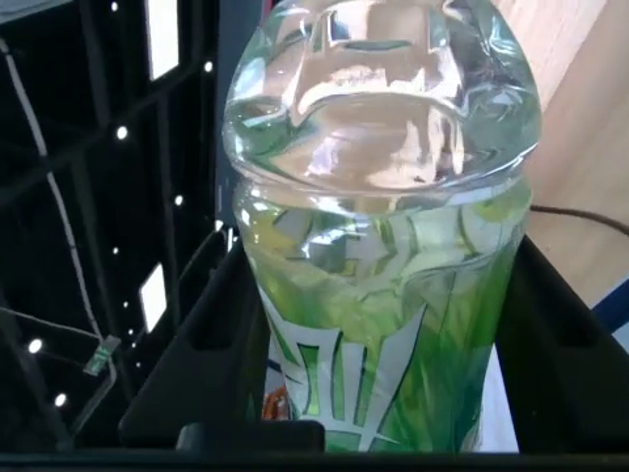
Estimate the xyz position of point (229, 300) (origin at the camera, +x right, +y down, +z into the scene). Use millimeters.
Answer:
(-19, 15, 98)

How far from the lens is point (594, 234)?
11.71 inches

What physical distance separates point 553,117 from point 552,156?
0.173 ft

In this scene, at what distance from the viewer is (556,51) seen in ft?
1.36

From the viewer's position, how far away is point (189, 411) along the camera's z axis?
7.4cm

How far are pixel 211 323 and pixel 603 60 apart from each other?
417 millimetres

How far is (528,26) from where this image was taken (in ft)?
1.34

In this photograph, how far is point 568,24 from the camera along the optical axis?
39.6 cm

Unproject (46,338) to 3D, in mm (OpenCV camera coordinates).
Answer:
(-2144, 830, 3610)

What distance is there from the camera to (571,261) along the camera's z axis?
12.48 inches

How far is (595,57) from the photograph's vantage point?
374 mm

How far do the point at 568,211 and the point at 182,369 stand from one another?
1.168 feet

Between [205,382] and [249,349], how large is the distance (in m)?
0.01

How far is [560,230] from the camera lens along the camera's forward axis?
35.0 cm

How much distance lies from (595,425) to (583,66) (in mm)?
437

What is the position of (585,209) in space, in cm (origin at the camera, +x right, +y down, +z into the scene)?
(21.2, -2.1, 32.1)

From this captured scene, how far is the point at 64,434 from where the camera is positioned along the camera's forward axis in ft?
13.65
